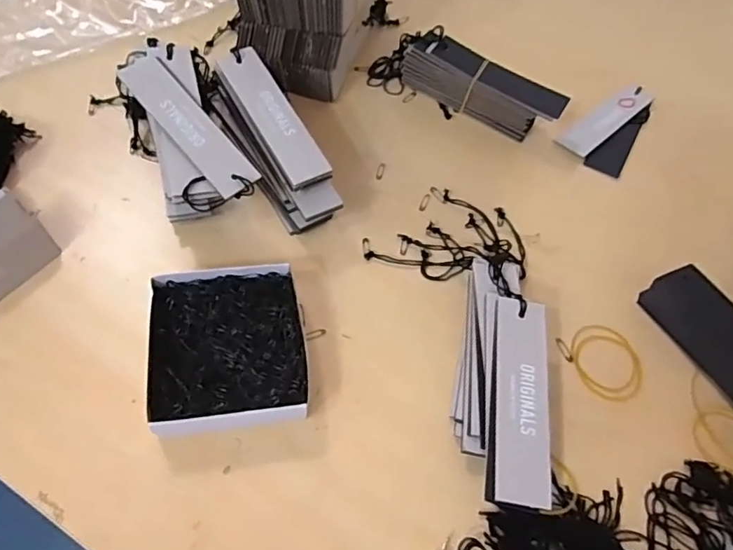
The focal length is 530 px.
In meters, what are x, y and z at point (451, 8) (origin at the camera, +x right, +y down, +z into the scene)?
(0.092, -0.292, 0.592)

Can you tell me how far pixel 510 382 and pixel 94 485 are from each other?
26.0 cm

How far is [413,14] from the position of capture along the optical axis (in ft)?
1.90

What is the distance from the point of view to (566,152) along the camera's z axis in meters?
0.50

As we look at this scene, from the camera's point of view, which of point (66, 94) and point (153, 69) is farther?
point (66, 94)

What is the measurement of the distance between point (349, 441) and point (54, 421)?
188mm

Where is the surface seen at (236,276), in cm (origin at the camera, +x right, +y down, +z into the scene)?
(-9.2, 0.1, 36.7)

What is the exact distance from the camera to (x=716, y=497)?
0.35 m

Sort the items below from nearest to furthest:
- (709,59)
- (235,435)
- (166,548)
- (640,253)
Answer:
(166,548)
(235,435)
(640,253)
(709,59)

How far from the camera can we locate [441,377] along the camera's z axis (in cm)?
36.7

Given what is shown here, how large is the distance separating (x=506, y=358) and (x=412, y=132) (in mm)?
238

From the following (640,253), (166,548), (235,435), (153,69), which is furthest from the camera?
(640,253)

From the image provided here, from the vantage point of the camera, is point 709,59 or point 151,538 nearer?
point 151,538

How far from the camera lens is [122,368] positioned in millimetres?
341

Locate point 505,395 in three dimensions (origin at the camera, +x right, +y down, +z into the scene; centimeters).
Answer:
(8.3, 7.3, 33.2)

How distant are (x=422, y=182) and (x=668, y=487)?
0.28 meters

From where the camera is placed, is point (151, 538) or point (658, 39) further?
point (658, 39)

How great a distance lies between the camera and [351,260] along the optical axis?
0.41 metres

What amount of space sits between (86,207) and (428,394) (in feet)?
0.98

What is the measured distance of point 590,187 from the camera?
47.8 cm

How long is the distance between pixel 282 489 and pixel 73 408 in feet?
0.47

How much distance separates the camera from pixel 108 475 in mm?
311

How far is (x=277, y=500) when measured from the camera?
0.31 m
